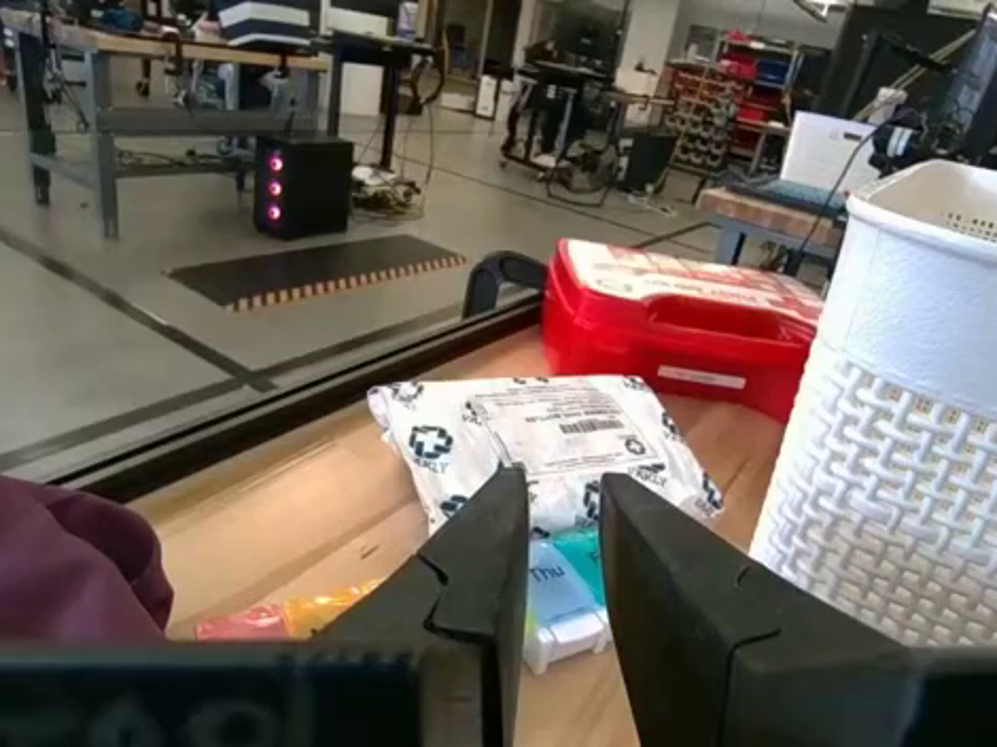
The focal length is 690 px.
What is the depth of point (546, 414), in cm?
40.4
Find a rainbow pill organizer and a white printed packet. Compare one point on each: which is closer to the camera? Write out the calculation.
Rainbow pill organizer: at (569, 633), depth ≈ 29.6 cm
White printed packet: at (578, 427), depth ≈ 40.0 cm
Compare the depths: 29.6 < 40.0
Closer to the camera: rainbow pill organizer
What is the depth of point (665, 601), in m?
0.074
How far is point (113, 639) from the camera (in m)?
0.196
